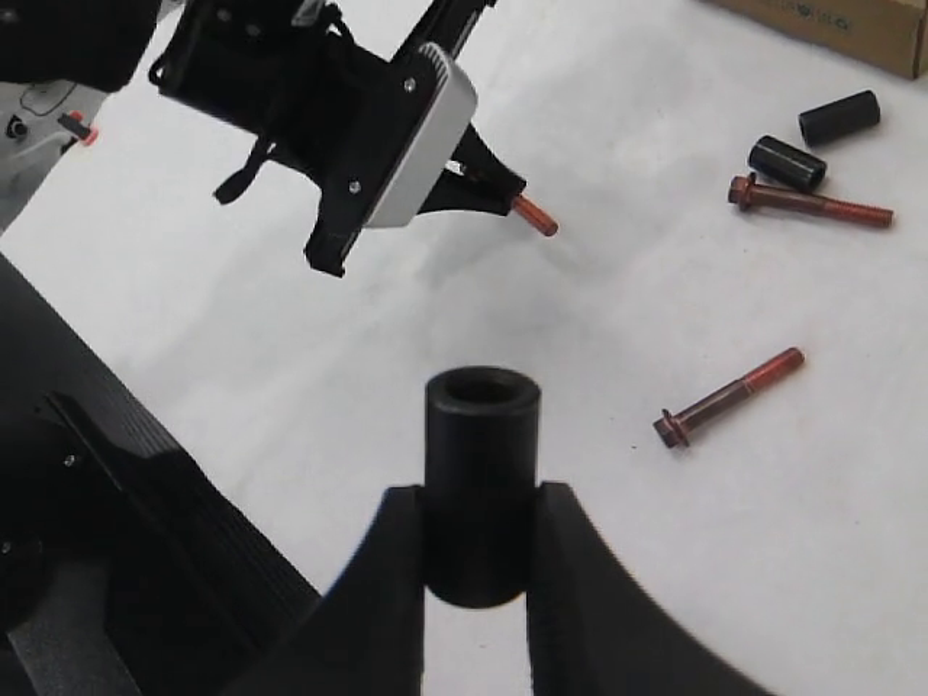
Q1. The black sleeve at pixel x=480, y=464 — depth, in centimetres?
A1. Around 10.4 cm.

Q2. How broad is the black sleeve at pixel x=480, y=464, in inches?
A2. Around 0.7 in.

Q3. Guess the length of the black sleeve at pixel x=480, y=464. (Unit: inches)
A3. Around 1.5 in.

